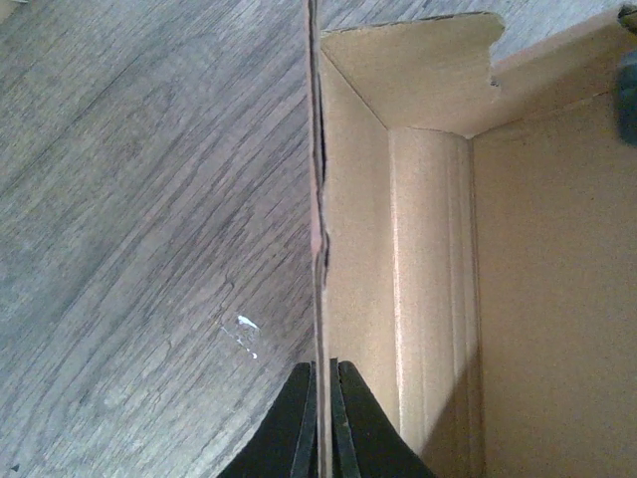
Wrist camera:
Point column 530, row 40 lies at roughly 20.2 cm from the camera.
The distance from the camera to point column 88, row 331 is 20.3 cm.
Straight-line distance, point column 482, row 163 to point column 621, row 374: 10.8 cm.
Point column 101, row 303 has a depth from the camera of 20.4 cm.
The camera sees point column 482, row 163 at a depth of 19.6 cm.
